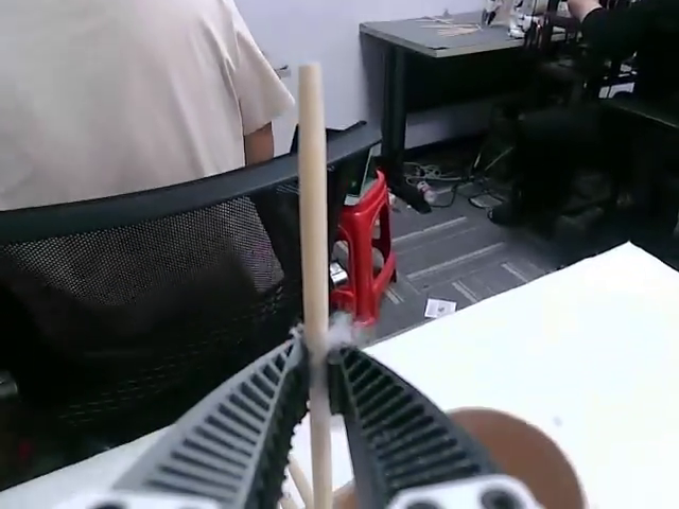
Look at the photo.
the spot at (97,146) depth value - 48.1 cm.
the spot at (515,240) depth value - 182.4 cm.
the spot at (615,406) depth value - 41.9 cm.
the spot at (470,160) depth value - 235.1 cm.
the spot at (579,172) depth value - 165.5 cm.
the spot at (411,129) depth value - 230.1 cm.
